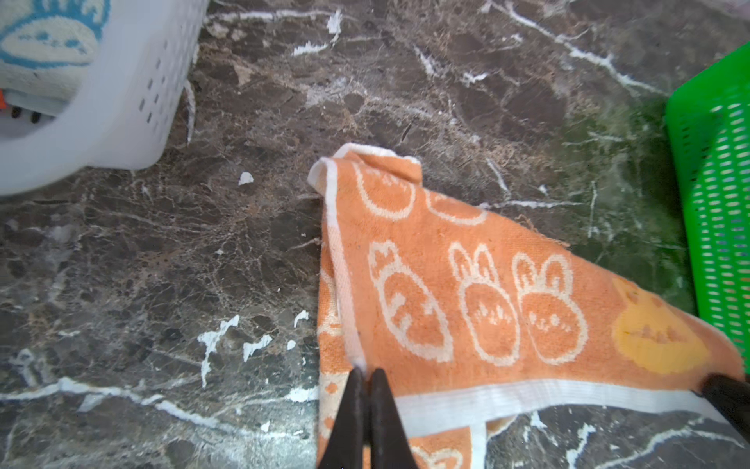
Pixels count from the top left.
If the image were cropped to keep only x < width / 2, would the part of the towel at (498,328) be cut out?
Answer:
yes
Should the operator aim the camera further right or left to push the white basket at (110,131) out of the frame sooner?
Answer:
right
